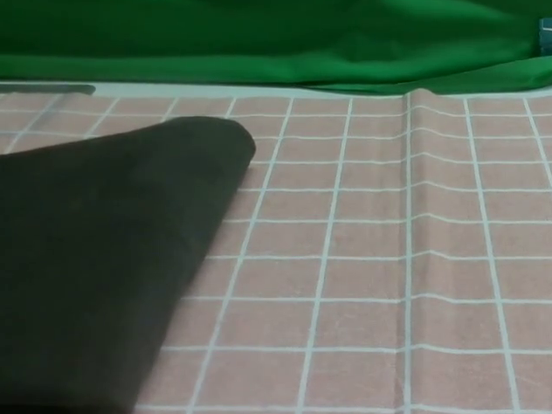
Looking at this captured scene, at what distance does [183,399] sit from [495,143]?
1.018 ft

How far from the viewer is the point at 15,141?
2.048ft

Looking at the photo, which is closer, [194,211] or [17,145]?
[194,211]

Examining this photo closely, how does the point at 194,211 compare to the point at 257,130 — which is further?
the point at 257,130

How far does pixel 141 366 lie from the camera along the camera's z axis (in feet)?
1.220

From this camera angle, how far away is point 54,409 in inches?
14.36

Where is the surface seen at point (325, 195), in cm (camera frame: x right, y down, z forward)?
(3.2, -0.8, 51.3)

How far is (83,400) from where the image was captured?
0.343 metres

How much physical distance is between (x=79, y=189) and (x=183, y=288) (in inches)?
4.17

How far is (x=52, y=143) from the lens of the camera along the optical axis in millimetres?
613

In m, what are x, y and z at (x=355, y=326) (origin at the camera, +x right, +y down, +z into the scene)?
(0.040, 0.060, 0.394)

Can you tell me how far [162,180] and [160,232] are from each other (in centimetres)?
5.5

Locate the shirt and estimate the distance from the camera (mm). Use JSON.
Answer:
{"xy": [9, 260], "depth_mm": 438}

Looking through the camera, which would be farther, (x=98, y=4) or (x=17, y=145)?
(x=98, y=4)

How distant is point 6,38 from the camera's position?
2.370 feet

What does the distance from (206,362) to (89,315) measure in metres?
0.058

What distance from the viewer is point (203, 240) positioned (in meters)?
0.467

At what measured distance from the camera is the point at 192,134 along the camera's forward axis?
543 millimetres
